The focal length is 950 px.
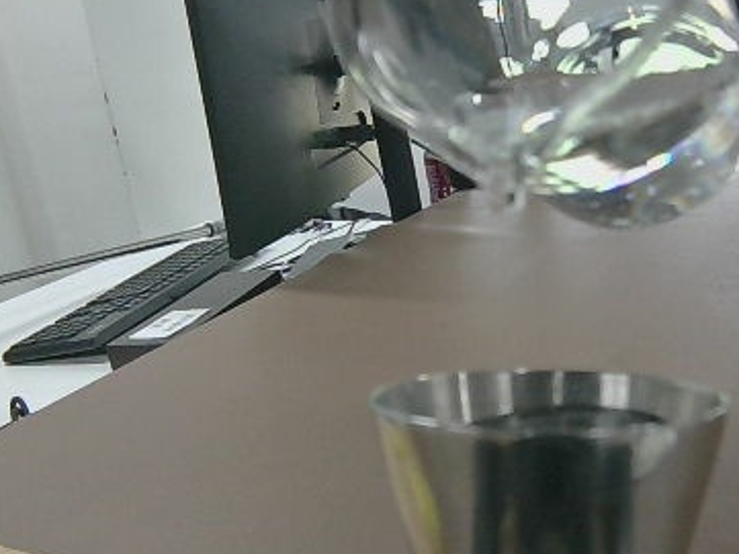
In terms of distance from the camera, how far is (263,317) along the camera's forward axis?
87.5cm

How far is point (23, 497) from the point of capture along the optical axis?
24.06 inches

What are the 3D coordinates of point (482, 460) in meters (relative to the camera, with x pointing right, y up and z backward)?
(0.012, -0.020, -0.104)

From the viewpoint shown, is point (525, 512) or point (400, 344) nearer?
point (525, 512)

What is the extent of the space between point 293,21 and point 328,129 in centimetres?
14.0

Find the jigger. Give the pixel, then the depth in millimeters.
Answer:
(547, 542), 104 millimeters

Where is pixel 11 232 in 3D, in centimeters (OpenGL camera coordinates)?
(-95.4, 12.3, -265.8)

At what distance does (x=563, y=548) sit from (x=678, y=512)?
1.4cm

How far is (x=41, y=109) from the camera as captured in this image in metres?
2.496

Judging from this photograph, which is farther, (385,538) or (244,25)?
(244,25)

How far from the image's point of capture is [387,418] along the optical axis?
112 millimetres

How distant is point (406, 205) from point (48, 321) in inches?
21.36

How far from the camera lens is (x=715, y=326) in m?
0.669

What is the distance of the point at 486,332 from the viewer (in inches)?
29.12

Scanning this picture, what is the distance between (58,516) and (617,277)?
0.479 metres

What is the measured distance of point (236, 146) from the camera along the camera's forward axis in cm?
96.1

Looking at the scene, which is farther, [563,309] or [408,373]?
[563,309]

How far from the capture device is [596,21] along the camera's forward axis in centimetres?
11.2
